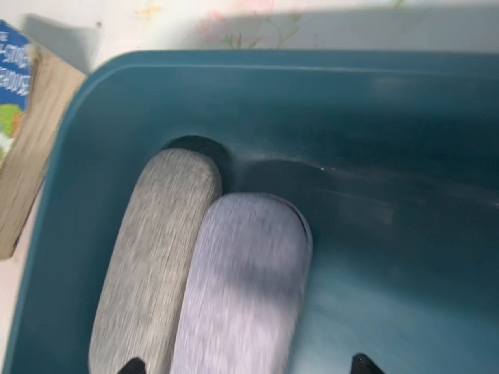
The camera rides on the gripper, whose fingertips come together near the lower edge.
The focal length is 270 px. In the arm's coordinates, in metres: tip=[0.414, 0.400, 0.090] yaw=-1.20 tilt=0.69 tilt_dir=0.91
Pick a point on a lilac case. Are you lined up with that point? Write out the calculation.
Lilac case: at (240, 297)
Spot straight below the gripper: (270, 333)
Gap right in the image ~ -0.014 m
Gap up in the image ~ 0.015 m
Image right, in the arm's axes = (cos(yaw), sin(yaw)) = (cos(-1.20), sin(-1.20)) = (0.362, -0.932)
Image up, in the arm's axes = (-sin(yaw), cos(yaw)) = (0.932, 0.362)
Move = gap right * image right + gap up * image up = -0.014 * (0.362, -0.932) + 0.015 * (0.932, 0.362) = (0.009, 0.018) m
Goal = tip + move = (0.414, 0.400) + (0.009, 0.018) = (0.423, 0.418) m
Length of the move = sqrt(0.009**2 + 0.018**2) = 0.02012 m
Lined up (within 0.02 m)? 0.02012 >= 0.02, so no
